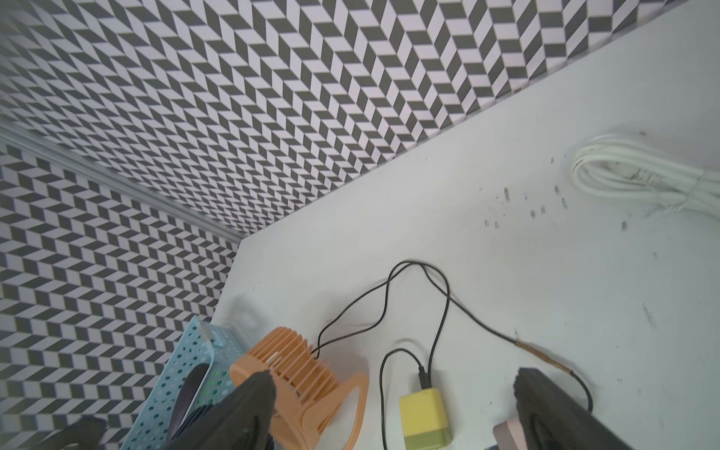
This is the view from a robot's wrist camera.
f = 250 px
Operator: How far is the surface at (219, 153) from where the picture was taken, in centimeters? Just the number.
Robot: 53.0
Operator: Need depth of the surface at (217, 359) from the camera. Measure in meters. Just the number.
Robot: 0.420
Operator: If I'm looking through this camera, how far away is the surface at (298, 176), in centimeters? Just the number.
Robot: 56.4
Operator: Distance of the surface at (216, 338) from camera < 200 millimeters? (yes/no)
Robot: no
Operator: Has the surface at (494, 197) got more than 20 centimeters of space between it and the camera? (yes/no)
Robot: yes
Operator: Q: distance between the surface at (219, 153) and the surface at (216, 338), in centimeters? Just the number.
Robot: 35.1
